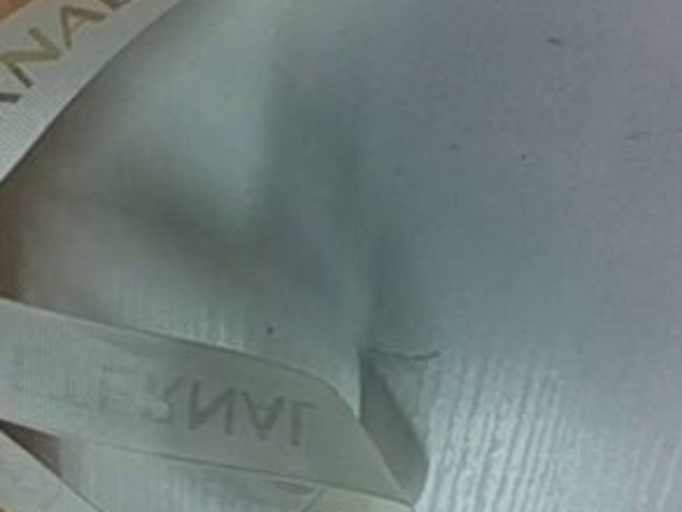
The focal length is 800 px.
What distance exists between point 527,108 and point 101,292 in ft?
0.367

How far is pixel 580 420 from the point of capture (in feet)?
0.551

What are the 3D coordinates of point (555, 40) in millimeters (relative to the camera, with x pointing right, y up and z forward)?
(44, 44, 157)

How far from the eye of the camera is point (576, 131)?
15.9 centimetres

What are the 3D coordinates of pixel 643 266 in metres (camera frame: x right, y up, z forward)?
(0.063, -0.002, 0.159)

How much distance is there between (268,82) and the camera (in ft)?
0.576

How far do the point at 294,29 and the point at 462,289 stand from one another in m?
0.068

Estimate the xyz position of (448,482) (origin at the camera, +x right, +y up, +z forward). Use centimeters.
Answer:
(2.5, -5.2, 17.9)

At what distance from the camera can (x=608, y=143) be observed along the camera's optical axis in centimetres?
15.8

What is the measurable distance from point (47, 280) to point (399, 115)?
101 mm

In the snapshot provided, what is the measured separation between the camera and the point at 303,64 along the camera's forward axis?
0.566ft

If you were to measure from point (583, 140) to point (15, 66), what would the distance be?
11.2 centimetres

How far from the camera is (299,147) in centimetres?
17.6

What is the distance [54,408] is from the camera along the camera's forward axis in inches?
5.65

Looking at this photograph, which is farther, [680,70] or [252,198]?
[252,198]

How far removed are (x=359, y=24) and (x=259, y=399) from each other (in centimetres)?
8.2

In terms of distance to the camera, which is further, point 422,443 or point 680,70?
point 422,443

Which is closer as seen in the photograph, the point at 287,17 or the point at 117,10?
the point at 117,10

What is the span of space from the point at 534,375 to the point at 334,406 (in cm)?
4.4

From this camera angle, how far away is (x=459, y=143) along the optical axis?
0.166 metres

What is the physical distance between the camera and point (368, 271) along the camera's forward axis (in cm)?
17.6
